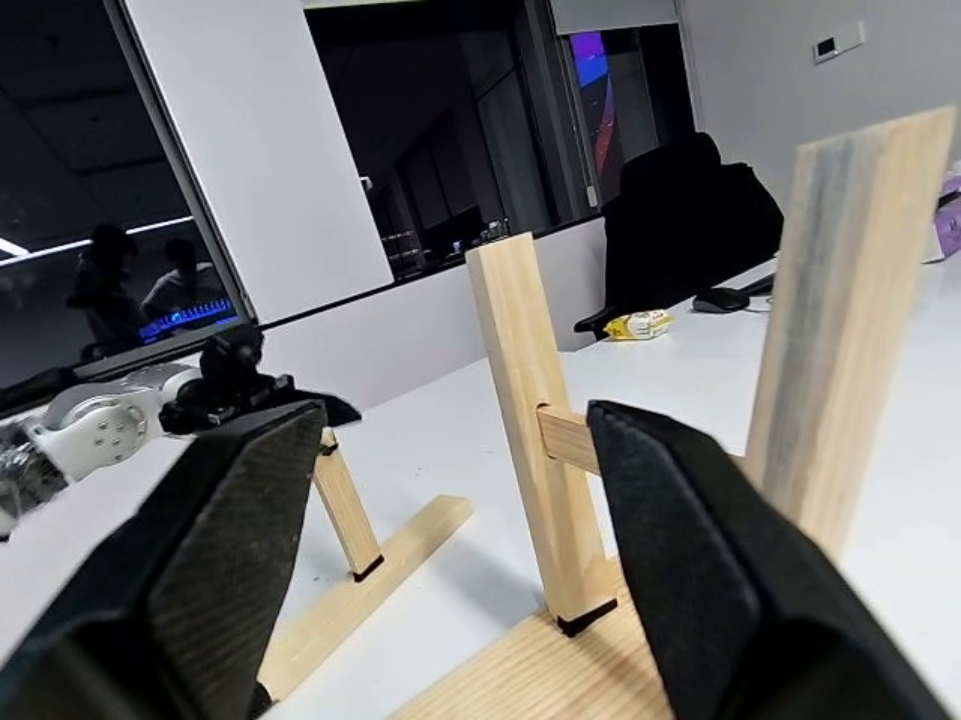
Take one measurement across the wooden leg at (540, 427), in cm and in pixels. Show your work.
Physical span ≈ 21.3 cm
Opposite edges: (497, 244), (587, 620)
Span in the image = sqrt((587 - 497)^2 + (620 - 244)^2) = 387 px
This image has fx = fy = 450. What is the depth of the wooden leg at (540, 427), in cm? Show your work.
Distance from the camera = focal length * physical span / span in the image = 450 * 21.3 / 387 = 24.8 cm
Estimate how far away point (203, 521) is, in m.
0.062
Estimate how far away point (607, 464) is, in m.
0.093
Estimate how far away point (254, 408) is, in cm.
34.7
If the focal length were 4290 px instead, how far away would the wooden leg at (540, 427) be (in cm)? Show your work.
Distance from the camera = focal length * physical span / span in the image = 4290 * 21.3 / 387 = 236.1 cm
